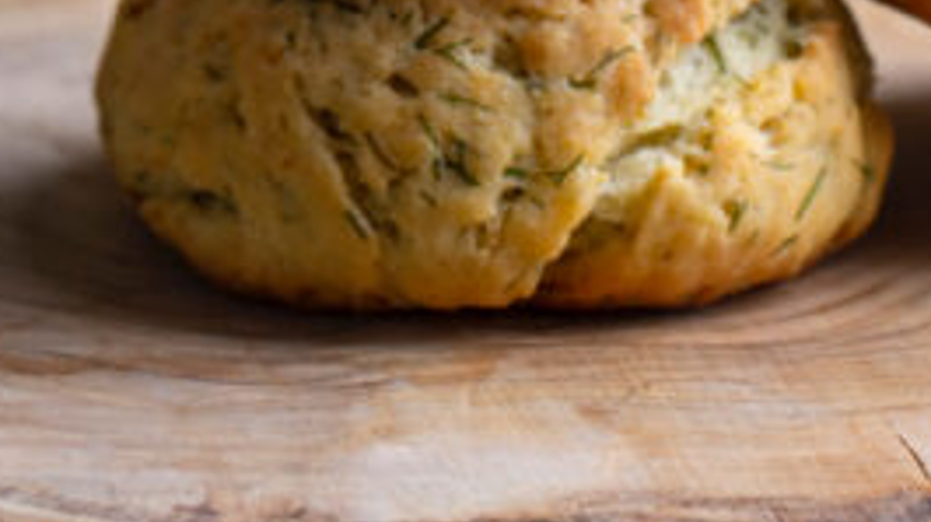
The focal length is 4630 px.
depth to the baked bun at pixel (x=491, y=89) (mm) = 434
